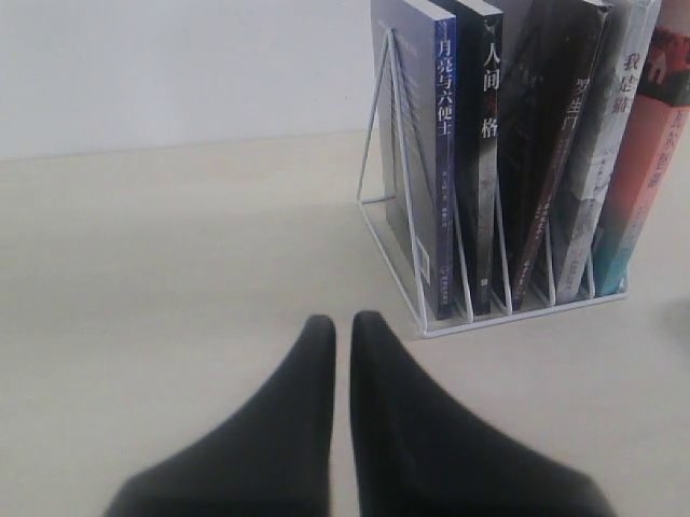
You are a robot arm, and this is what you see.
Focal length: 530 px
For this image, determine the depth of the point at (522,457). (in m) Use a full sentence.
Measured from the camera, the point at (522,457) is 0.065 meters away.

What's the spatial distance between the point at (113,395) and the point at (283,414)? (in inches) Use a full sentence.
The real-world distance between the point at (113,395) and the point at (283,414) is approximately 12.8 inches.

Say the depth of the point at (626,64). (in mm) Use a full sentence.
The point at (626,64) has a depth from the camera of 309 millimeters.

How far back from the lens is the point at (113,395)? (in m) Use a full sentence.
The estimated depth of the point at (113,395) from the camera is 0.355 meters.

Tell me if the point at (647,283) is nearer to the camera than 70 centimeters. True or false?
True.

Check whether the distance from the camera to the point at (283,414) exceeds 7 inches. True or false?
False.

